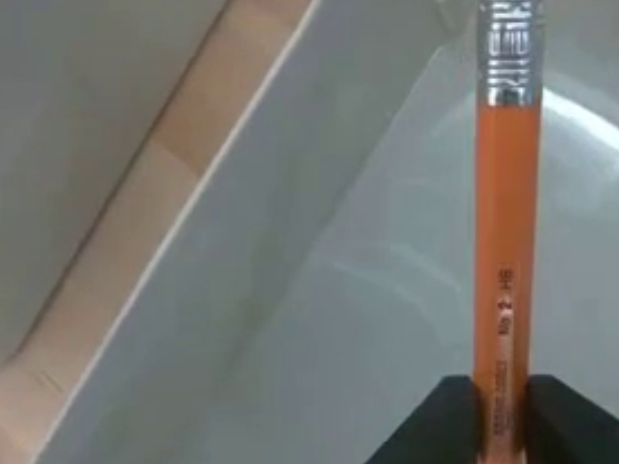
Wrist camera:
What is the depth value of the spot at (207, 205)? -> Around 13.6 cm.
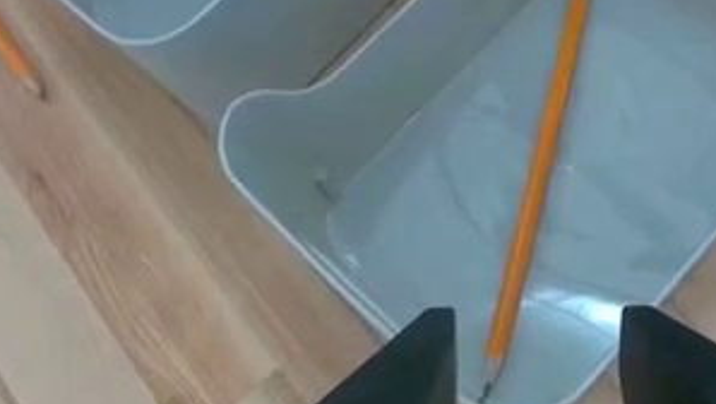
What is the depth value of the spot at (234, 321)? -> Around 31.1 cm.
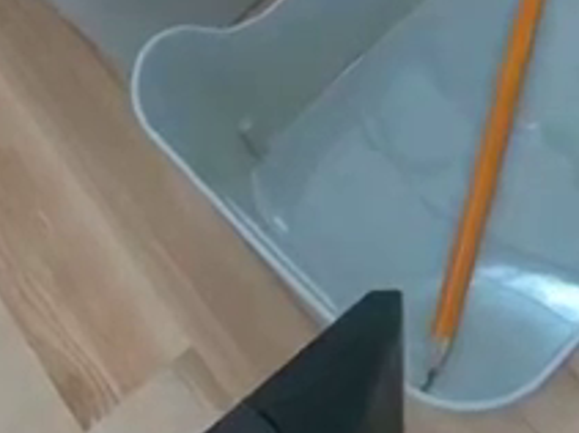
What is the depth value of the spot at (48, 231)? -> Around 32.9 cm.
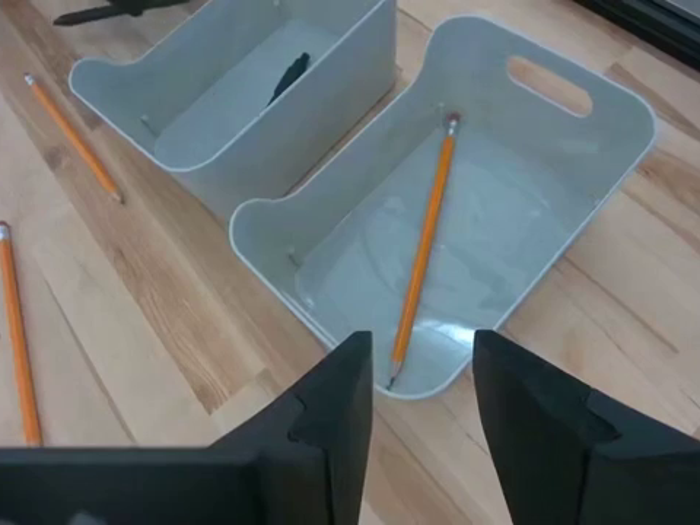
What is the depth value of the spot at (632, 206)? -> Around 29.1 cm.
